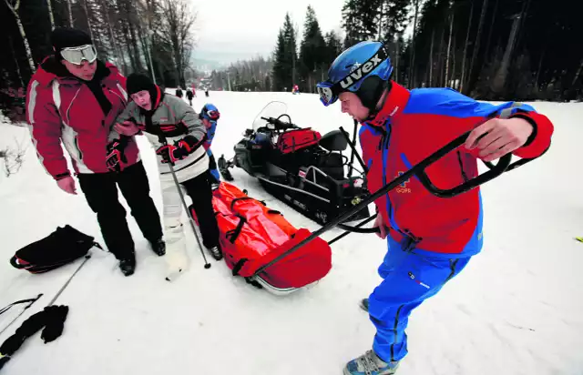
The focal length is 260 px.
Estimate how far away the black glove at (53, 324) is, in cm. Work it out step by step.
Opposite edges: (55, 305), (51, 341)
True size ~ 30.7 cm
Size in the image = sqrt((55 - 51)**2 + (341 - 305)**2) = 36 px
Depth = focal length * true size / size in the image = 260 * 30.7 / 36 = 221.7 cm
